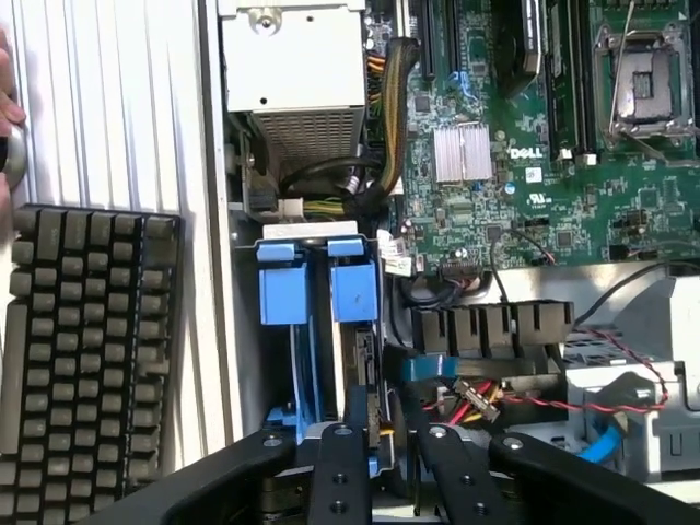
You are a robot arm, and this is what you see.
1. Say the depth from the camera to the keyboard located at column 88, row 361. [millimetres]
324 millimetres.
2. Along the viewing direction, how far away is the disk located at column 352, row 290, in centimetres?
20.7 centimetres.
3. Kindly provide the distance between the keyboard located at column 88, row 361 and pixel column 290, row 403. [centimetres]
17.5 centimetres.
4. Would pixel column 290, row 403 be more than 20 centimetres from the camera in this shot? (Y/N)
Y.
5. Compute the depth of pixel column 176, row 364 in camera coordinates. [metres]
0.356 metres.
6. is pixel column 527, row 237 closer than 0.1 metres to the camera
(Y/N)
N.
